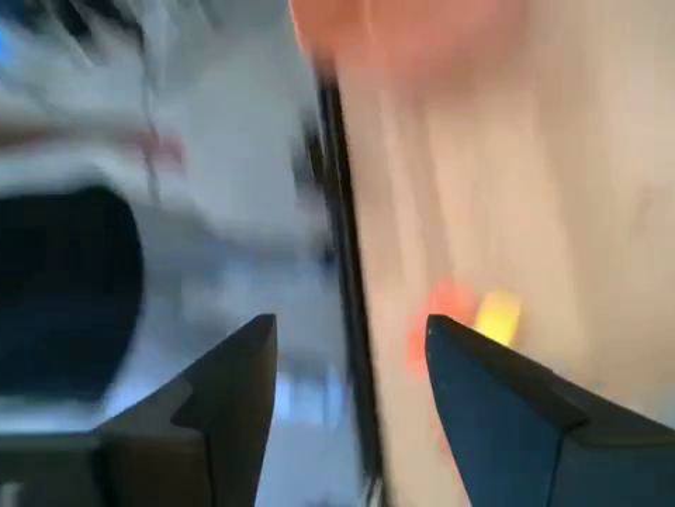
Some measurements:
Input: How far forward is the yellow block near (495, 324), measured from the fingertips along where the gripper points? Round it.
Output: about 21cm
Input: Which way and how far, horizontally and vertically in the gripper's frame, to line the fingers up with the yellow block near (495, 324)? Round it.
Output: right: 13cm, down: 12cm
